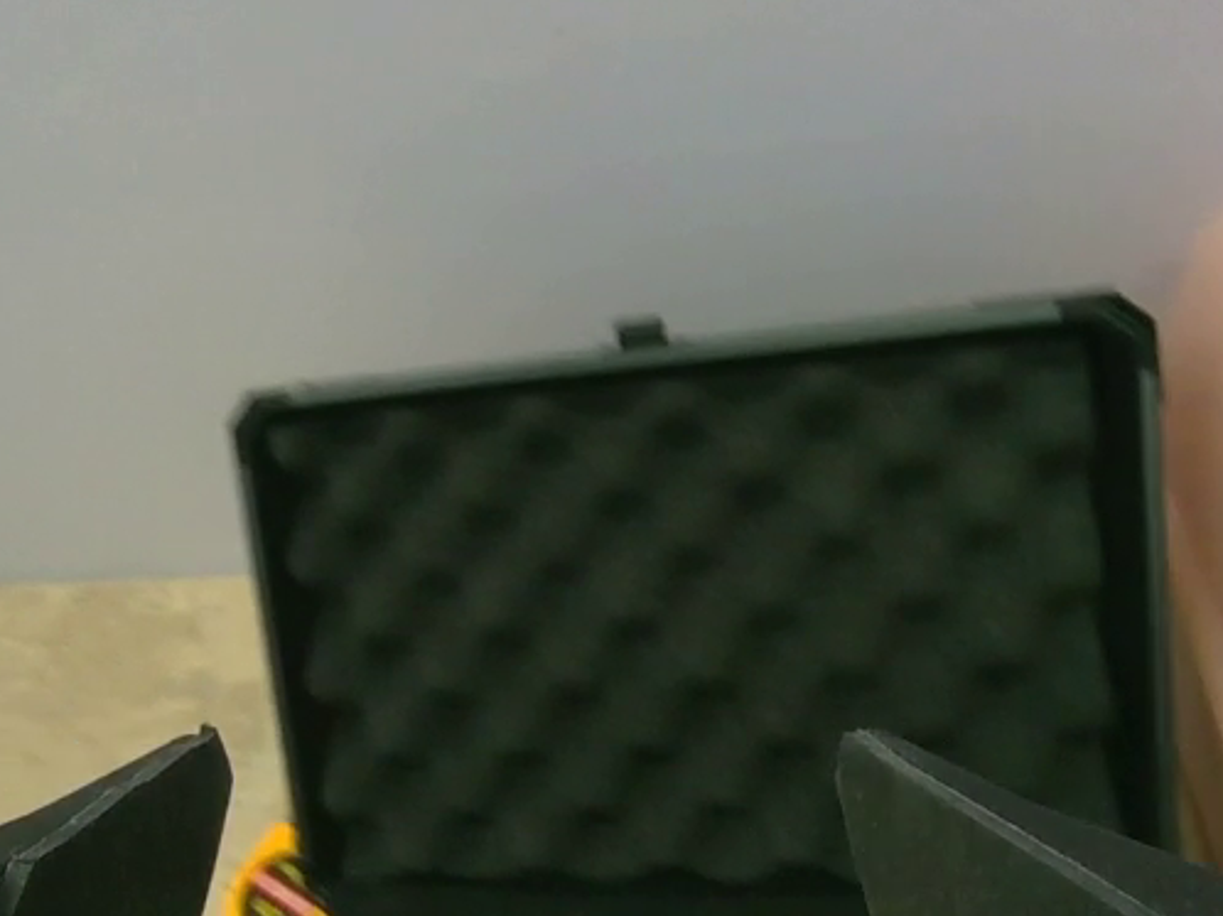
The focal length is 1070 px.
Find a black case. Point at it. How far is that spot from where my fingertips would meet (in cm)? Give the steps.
Where the fingertips would meet: at (532, 745), depth ≈ 14.6 cm
Black case: at (642, 561), depth ≈ 39.2 cm
Ahead = object depth − fingertip depth = 39.2 − 14.6 = 24.6 cm
Right of the fingertips ≈ 3.6 cm
Down from the fingertips ≈ -0.7 cm
Straight-line distance = √(ahead² + right² + down²) = √(24.6² + 3.6² + (-0.7)²) = 24.9 cm
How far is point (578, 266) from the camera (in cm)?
45.0
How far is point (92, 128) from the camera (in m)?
0.444
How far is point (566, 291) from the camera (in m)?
0.460
